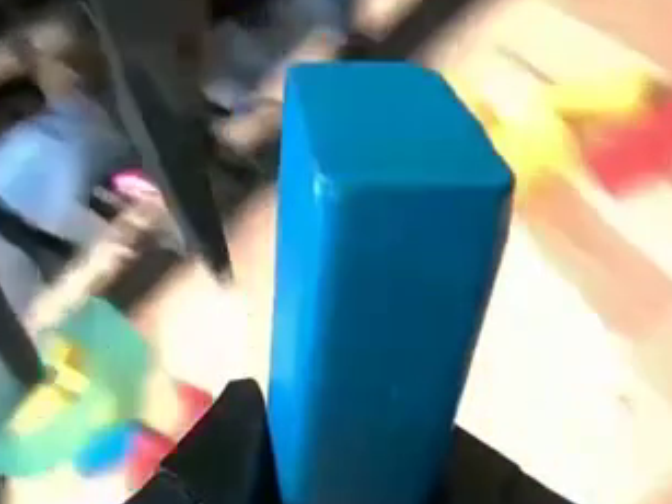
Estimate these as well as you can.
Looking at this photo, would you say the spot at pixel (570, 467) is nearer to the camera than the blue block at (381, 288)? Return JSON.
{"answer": false}

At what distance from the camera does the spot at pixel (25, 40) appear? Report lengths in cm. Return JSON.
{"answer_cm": 17.0}

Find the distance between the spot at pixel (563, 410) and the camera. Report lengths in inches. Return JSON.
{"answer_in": 14.5}

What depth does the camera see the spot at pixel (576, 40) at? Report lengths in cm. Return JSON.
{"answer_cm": 54.2}

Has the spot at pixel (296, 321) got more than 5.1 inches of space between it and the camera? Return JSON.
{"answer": false}

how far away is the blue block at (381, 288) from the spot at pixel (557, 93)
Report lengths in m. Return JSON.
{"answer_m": 0.462}

